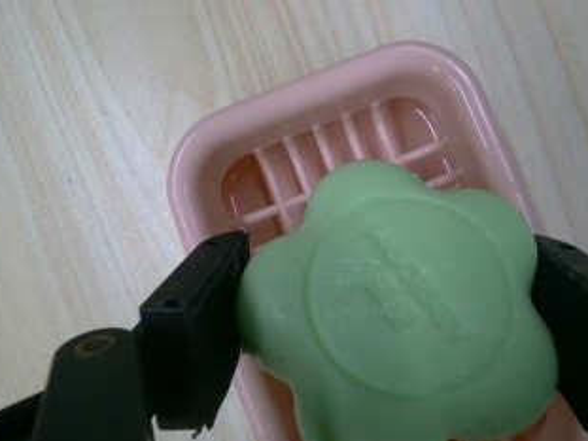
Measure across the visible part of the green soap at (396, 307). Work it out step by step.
Real size ≈ 5.3 cm
Opposite edges: (243, 335), (529, 283)
Size in the image = √((529 - 243)² + (335 - 283)²) = 291 px
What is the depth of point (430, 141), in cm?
13.0
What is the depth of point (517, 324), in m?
0.069
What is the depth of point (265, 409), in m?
0.104
